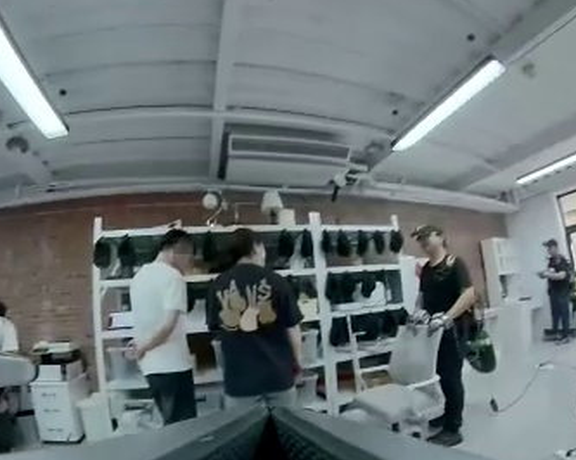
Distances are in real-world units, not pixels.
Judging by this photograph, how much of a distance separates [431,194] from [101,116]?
4.13 meters

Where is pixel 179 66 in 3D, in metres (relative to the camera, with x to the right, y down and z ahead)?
(-0.807, -1.284, 1.824)

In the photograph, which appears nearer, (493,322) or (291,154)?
(291,154)

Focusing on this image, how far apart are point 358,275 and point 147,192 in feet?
8.34

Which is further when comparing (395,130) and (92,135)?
(395,130)

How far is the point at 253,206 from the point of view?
3.18 m

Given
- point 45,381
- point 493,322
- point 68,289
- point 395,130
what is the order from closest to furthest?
point 45,381, point 68,289, point 395,130, point 493,322

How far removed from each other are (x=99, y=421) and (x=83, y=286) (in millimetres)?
1429

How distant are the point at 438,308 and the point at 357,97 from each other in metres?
2.00

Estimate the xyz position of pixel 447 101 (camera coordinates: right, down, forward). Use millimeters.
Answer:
(1247, -1059, 1876)

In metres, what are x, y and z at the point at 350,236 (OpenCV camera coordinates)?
(0.643, 0.053, 2.683)

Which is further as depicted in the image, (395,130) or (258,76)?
(395,130)

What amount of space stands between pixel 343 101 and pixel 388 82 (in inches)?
17.40

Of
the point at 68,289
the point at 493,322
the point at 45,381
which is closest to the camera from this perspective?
the point at 45,381

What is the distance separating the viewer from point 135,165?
114.26 inches

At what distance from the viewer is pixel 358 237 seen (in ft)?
8.88

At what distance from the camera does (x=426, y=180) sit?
4.08 m

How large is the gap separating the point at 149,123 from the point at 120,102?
1.213 feet

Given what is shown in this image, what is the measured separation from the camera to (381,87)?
2.27 m

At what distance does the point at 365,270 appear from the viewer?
2614mm

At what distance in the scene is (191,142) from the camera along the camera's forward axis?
2.73 metres

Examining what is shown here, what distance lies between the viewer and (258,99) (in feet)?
7.56

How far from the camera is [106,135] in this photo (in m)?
2.33
